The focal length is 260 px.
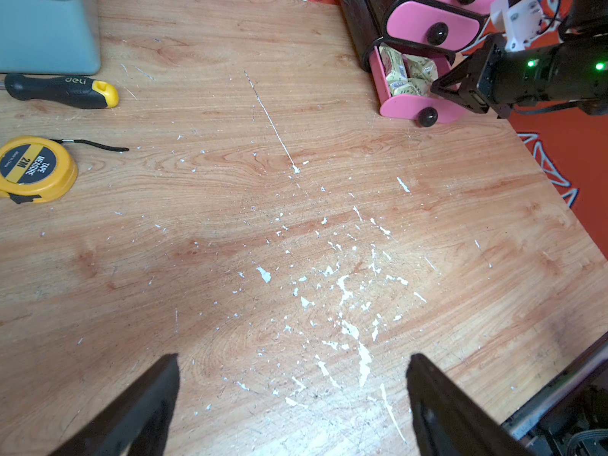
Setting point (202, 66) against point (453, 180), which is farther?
point (453, 180)

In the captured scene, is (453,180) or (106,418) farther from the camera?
(453,180)

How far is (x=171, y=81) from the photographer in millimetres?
328

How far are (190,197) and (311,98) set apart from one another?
0.247m

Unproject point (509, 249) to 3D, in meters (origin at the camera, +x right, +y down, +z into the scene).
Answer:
(0.323, 0.031, 0.426)

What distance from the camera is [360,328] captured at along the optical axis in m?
0.292

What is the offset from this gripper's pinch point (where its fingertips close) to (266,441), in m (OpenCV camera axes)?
(-0.028, 0.125, 0.128)

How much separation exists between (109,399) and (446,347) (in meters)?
0.346

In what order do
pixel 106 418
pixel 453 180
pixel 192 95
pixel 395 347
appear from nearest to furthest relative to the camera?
1. pixel 106 418
2. pixel 395 347
3. pixel 192 95
4. pixel 453 180

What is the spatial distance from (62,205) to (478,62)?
509mm

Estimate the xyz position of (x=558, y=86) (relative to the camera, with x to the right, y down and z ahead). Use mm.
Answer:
(283, -148, 298)

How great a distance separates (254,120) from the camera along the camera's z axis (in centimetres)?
35.1

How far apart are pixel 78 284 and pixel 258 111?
0.283 m

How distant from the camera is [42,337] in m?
0.196

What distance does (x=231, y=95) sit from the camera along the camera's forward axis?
354mm

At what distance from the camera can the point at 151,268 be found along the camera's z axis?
0.240m

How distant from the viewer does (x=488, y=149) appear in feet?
1.702

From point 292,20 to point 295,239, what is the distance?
0.412 meters

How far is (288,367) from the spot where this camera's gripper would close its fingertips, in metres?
0.174

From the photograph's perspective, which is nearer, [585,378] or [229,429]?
[229,429]

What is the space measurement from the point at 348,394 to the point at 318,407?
0.033 metres

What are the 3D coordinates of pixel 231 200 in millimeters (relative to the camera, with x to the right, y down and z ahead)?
(-86, -30, 295)

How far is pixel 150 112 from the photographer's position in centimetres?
30.1

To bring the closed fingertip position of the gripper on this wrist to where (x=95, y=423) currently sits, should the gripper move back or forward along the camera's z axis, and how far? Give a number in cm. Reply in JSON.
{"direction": "back", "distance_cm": 3.3}

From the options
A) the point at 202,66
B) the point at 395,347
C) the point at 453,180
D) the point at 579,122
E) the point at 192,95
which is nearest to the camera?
the point at 395,347

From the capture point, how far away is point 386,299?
12.46 inches

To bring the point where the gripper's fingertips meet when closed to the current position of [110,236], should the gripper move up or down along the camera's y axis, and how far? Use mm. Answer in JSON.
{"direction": "up", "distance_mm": 40}
